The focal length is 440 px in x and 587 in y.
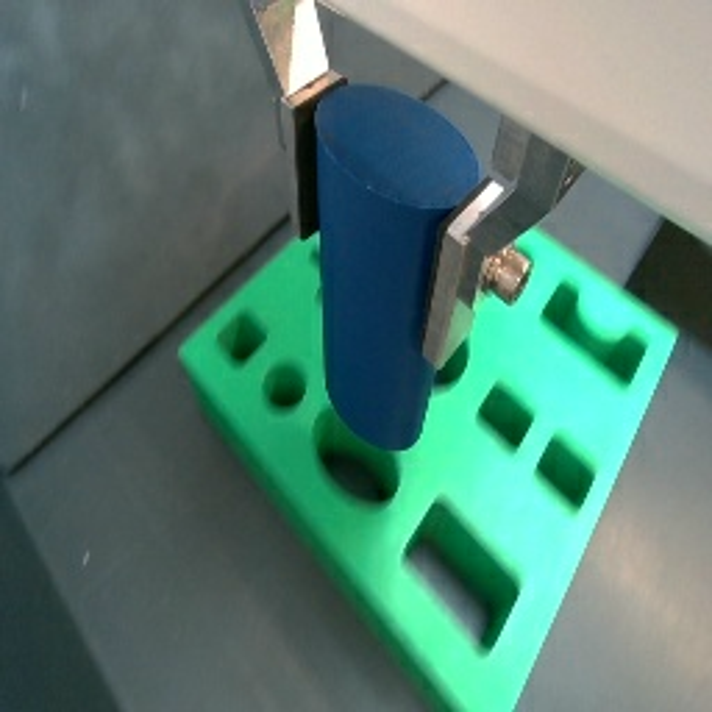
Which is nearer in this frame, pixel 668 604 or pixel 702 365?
pixel 668 604

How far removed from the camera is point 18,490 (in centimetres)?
27.4

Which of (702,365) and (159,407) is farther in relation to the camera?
(702,365)

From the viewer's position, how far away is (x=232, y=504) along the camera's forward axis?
27.3cm

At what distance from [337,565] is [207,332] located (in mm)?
133

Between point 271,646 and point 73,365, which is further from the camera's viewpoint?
point 73,365

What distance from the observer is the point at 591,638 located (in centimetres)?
24.4

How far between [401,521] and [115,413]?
0.677 feet

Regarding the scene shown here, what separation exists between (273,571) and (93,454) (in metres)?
0.136

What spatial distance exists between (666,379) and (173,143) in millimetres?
388

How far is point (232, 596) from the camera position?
9.82 inches

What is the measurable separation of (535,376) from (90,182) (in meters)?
0.302

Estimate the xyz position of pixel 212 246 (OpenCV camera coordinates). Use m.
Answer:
(-0.107, -0.067, 0.345)

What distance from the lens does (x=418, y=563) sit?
0.258 m

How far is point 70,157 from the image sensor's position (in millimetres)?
281

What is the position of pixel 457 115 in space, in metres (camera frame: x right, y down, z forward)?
(0.117, -0.195, 0.462)

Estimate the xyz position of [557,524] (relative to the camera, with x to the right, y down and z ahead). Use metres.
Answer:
(0.107, 0.063, 0.221)

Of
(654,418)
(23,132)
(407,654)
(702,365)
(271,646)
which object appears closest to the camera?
(407,654)

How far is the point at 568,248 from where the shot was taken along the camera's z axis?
14.84 inches

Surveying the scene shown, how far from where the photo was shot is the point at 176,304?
1.088ft

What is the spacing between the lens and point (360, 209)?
12.3 cm

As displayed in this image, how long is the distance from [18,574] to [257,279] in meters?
0.180

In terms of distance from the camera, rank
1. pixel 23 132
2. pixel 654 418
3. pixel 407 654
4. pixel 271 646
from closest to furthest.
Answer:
pixel 407 654
pixel 271 646
pixel 23 132
pixel 654 418
